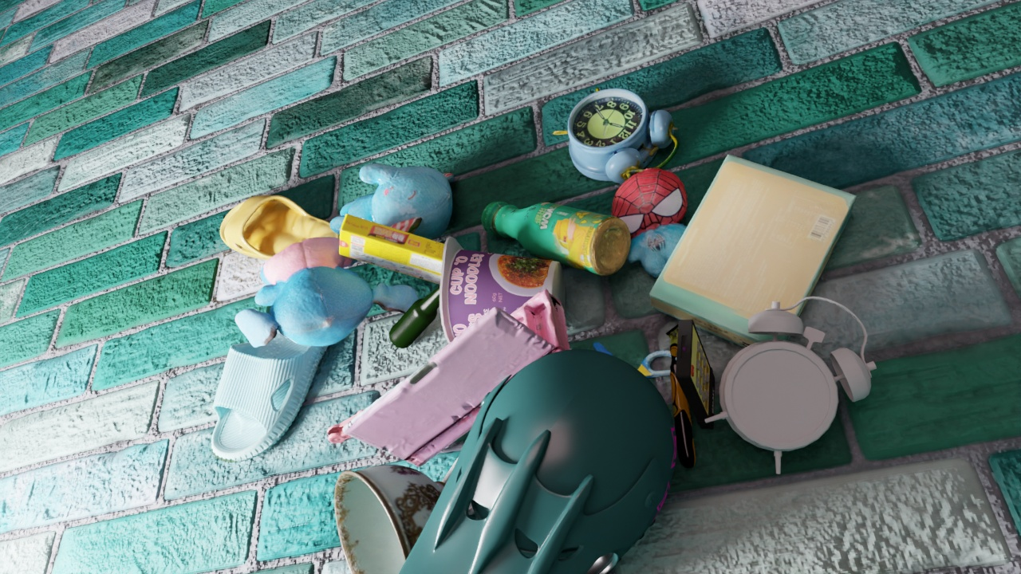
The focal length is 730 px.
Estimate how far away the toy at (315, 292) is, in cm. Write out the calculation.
Edge pixels: (236, 321), (417, 293)
Actual size parallel to the image plane: about 23.5 cm
Size in pixels = sqrt((417 - 236)^2 + (321 - 293)^2) = 183 px
Distance from the camera = focal length * actual size / size in pixels = 730 * 23.5 / 183 = 93.7 cm
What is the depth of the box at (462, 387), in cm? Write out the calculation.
Edge pixels: (340, 442), (546, 291)
Actual size parallel to the image plane: about 26.6 cm
Size in pixels = sqrt((546 - 340)^2 + (442 - 291)^2) = 255 px
Distance from the camera = focal length * actual size / size in pixels = 730 * 26.6 / 255 = 76.1 cm
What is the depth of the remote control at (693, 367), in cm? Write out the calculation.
Edge pixels: (677, 333), (712, 424)
Actual size parallel to the image plane: about 9.2 cm
Size in pixels = sqrt((712 - 677)^2 + (424 - 333)^2) = 97 px
Distance from the camera = focal length * actual size / size in pixels = 730 * 9.2 / 97 = 69.2 cm
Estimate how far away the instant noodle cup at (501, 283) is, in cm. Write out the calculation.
Edge pixels: (440, 292), (563, 292)
Actual size parallel to the image plane: about 14.2 cm
Size in pixels = 563 - 440 = 123 px
Distance from the camera = focal length * actual size / size in pixels = 730 * 14.2 / 123 = 84.3 cm
